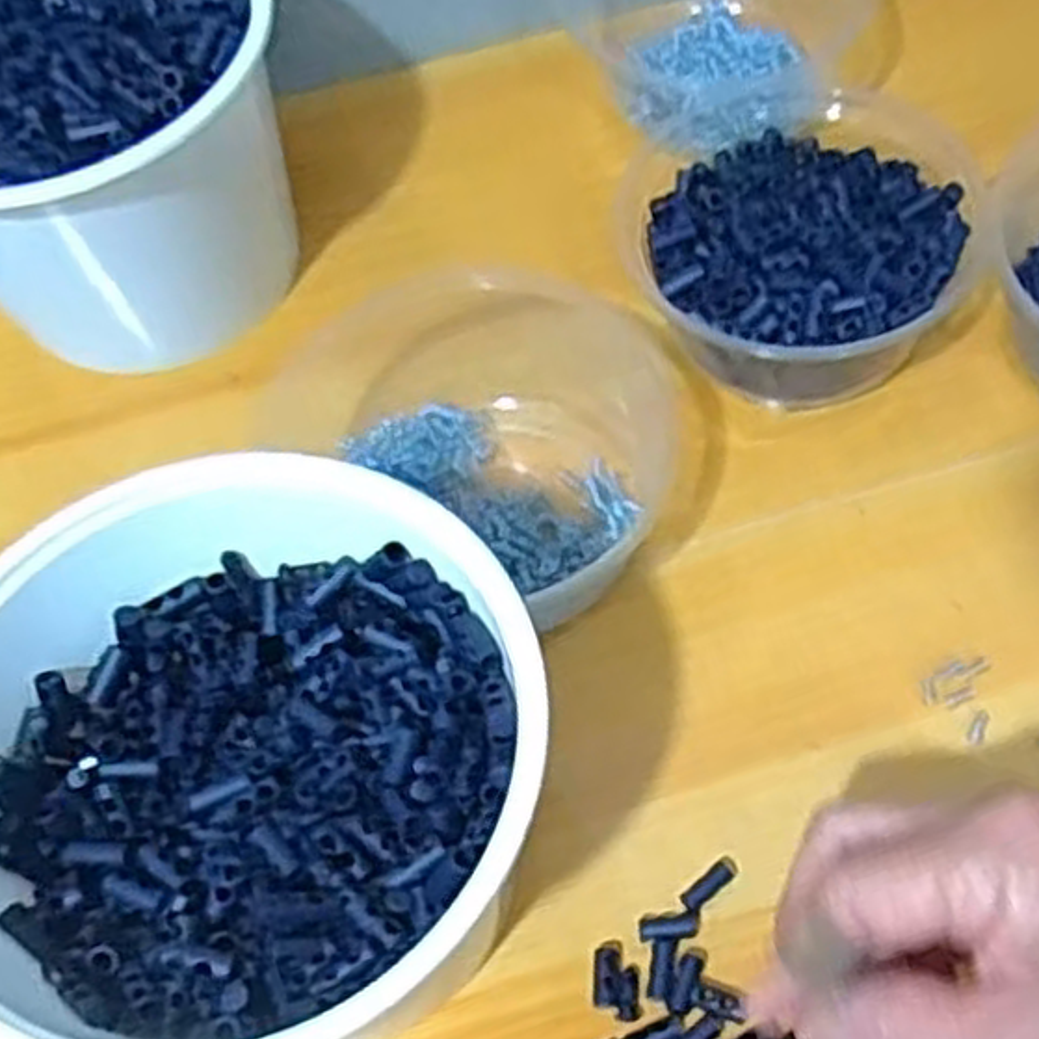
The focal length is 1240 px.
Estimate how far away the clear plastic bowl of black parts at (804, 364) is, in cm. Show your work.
Edge pixels: (619, 250), (985, 253)
Physical size ≈ 14.2 cm
Size in the image = sqrt((985 - 619)^2 + (253 - 250)^2) = 366 px
Distance from the camera = focal length * physical size / size in the image = 1240 * 14.2 / 366 = 48.1 cm
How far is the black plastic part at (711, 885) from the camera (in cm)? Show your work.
Edge pixels: (684, 908), (734, 862)
Physical size ≈ 2.2 cm
Size in the image = sqrt((734 - 684)^2 + (908 - 862)^2) = 68 px
Distance from the camera = focal length * physical size / size in the image = 1240 * 2.2 / 68 = 40.1 cm
